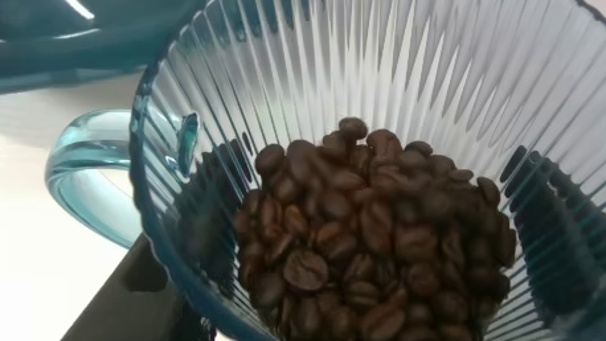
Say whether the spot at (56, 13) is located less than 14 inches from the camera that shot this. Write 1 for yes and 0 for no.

1

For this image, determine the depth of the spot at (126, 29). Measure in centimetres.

26.0 centimetres

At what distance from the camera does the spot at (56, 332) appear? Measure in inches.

9.5 inches

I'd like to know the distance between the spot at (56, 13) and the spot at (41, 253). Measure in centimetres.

13.1 centimetres

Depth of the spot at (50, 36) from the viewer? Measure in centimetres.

24.9 centimetres

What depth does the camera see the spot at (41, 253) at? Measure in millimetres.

243 millimetres

